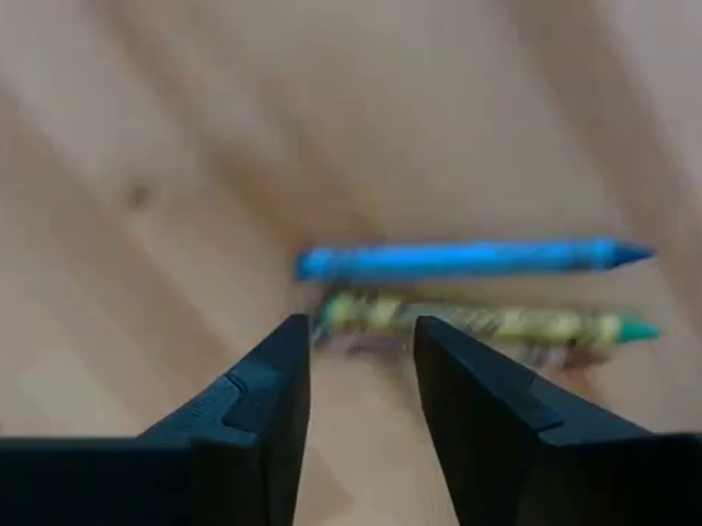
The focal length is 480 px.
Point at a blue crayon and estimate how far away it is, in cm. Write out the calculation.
Location: (470, 259)
Endpoints: (295, 267), (653, 252)
Size in pixels = √((653 - 295)² + (267 - 252)²) = 358 px
Actual size ≈ 9.7 cm
Depth = focal length × actual size / size in pixels = 480 × 9.7 / 358 = 13.0 cm
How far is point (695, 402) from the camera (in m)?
0.142
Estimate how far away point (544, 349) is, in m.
0.135
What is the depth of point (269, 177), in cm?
13.0
